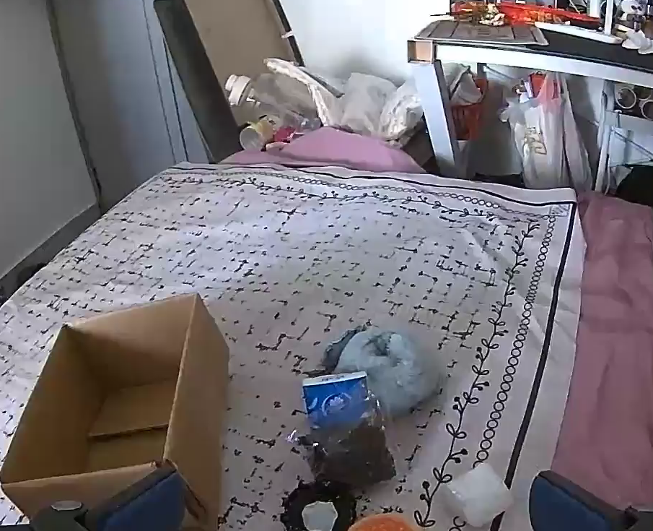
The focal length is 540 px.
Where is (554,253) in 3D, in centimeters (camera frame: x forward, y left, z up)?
(66.4, -29.7, 2.2)

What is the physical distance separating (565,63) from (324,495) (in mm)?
694

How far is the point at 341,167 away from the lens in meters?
0.945

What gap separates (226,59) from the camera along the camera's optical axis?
3.770 ft

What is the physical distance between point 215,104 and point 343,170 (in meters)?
0.391

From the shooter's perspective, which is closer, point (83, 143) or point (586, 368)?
point (586, 368)

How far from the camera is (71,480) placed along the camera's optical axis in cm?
32.7

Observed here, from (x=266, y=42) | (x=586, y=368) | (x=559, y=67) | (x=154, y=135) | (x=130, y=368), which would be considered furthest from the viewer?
(x=154, y=135)

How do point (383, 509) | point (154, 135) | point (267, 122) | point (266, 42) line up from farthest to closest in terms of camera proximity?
1. point (154, 135)
2. point (266, 42)
3. point (267, 122)
4. point (383, 509)

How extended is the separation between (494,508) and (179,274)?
522mm

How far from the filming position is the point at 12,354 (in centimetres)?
63.4

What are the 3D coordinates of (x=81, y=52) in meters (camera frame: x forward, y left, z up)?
(1.677, 0.869, 0.782)

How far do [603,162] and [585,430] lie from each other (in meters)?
0.820

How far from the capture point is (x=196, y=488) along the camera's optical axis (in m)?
0.352

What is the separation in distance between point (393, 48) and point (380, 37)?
43mm

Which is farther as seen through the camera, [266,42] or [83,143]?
[83,143]

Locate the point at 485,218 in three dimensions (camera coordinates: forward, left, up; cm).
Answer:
(73.5, -22.1, 6.9)

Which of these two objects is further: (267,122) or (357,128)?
(267,122)

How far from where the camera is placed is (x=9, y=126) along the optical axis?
1.589 meters

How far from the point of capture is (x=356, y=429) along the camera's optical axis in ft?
1.348

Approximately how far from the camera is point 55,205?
72.55 inches

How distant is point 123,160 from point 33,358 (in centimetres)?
139.6

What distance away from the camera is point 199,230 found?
2.686 ft
